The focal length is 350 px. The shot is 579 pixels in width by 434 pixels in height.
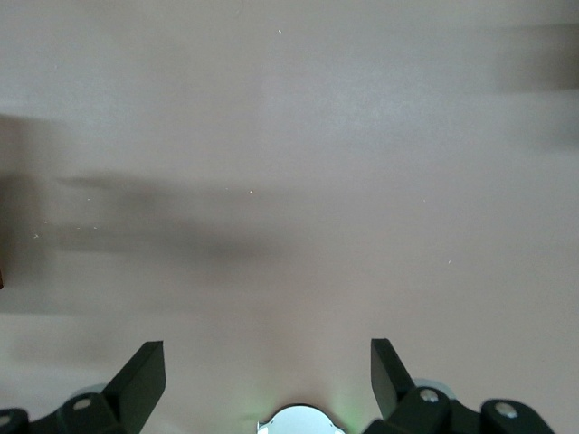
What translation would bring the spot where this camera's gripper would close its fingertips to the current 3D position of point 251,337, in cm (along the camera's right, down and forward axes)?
(-7.2, 18.4, 54.9)

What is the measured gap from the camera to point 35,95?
0.62m

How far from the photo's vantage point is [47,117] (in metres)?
0.63

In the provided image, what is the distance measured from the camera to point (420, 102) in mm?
594

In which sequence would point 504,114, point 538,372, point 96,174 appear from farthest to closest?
1. point 538,372
2. point 96,174
3. point 504,114

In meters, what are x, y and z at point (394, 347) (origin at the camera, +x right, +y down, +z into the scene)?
(0.208, 0.261, 0.703)

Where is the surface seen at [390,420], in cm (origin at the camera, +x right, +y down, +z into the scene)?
(2.6, 5.3, 9.1)

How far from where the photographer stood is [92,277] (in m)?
0.70

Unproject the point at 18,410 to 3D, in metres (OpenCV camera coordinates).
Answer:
(-0.079, 0.056, 0.101)

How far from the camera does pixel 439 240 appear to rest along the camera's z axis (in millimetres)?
647

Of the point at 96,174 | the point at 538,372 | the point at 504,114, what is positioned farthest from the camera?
the point at 538,372

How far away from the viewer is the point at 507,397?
71.7cm

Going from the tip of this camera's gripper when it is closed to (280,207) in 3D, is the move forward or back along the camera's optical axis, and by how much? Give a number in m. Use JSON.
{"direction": "forward", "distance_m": 0.484}

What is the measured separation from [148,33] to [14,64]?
248 mm

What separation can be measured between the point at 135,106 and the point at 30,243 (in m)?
0.35

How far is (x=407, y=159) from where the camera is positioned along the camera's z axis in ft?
2.02

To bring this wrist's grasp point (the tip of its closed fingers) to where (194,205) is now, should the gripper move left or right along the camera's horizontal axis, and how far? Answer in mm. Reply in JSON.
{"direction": "left", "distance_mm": 172}

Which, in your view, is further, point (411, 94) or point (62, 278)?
point (62, 278)

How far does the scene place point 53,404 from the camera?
77.8 centimetres

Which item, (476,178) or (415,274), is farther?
(415,274)

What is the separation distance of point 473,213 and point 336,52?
1.226 ft

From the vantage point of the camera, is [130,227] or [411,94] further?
[130,227]

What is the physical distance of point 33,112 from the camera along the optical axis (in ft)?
2.06

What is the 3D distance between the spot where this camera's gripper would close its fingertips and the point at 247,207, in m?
0.50

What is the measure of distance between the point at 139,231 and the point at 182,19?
1.262 ft

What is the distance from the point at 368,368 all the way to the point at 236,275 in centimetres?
33.3

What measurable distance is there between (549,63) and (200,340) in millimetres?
809
